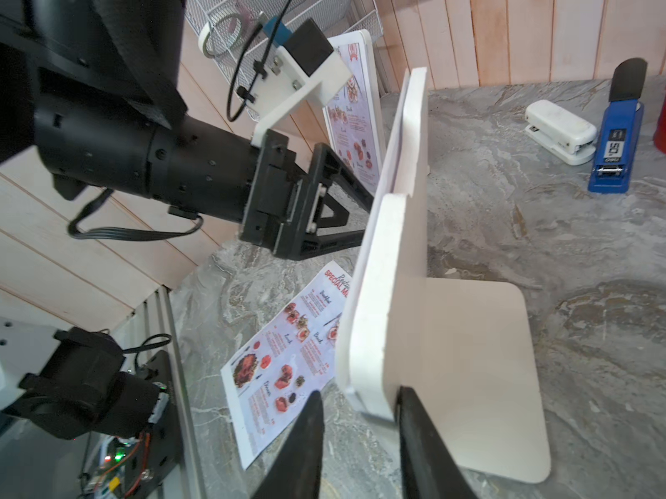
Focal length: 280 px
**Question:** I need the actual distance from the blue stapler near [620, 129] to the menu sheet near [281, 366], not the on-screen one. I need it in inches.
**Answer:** 17.6

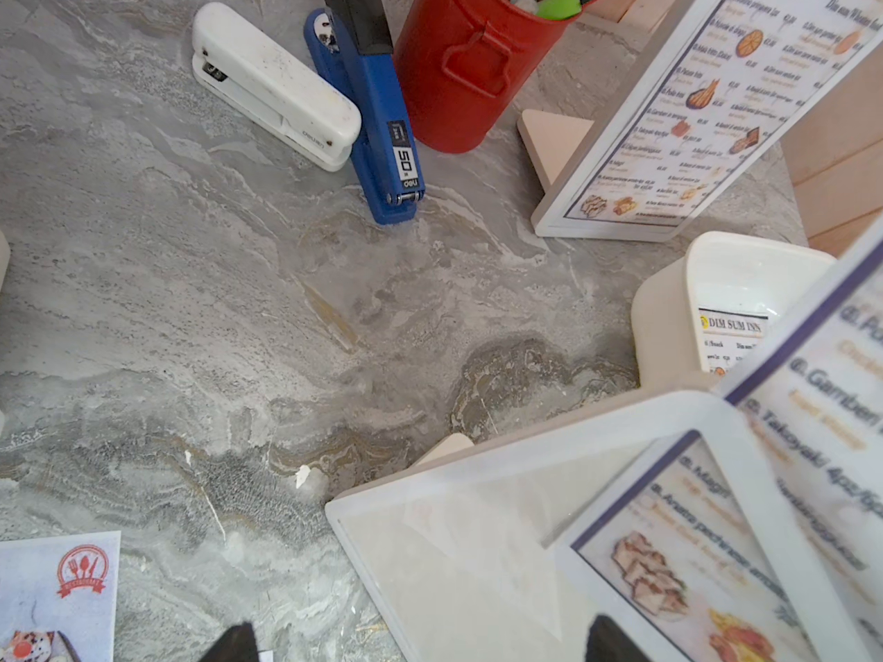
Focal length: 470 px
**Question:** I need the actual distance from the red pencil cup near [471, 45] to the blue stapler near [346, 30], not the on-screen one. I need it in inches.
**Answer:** 3.2

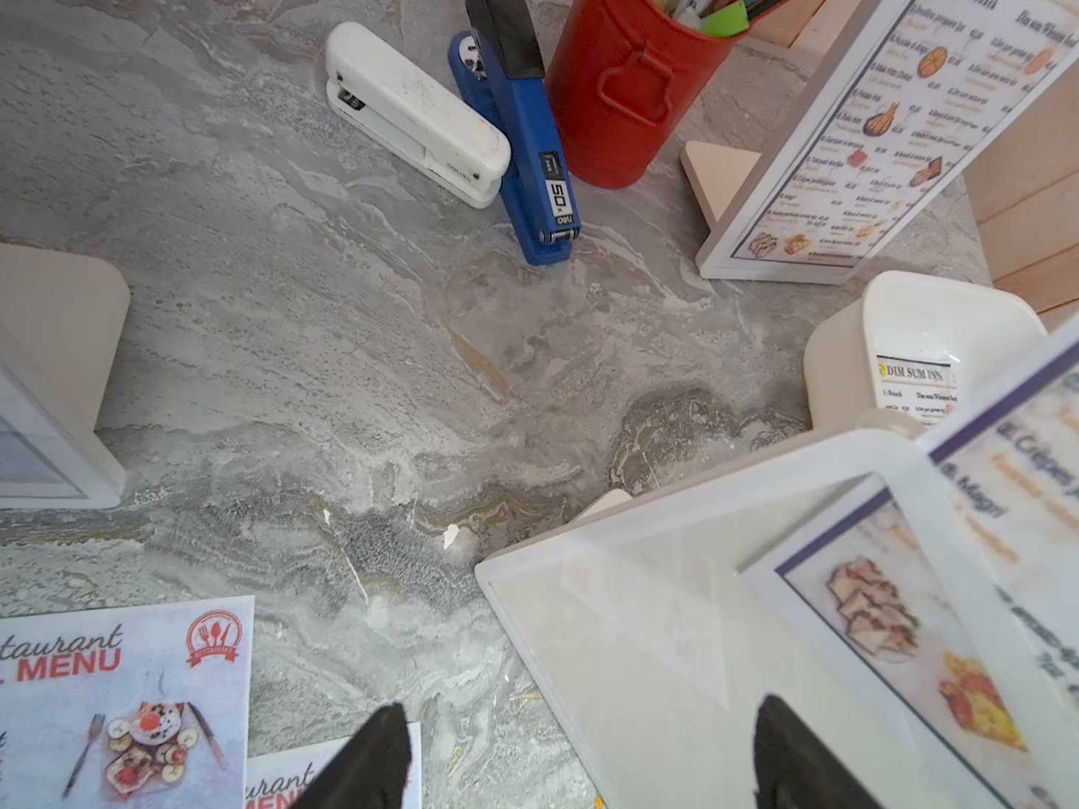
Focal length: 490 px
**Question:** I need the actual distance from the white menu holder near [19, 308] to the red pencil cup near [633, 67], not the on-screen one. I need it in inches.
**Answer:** 12.0

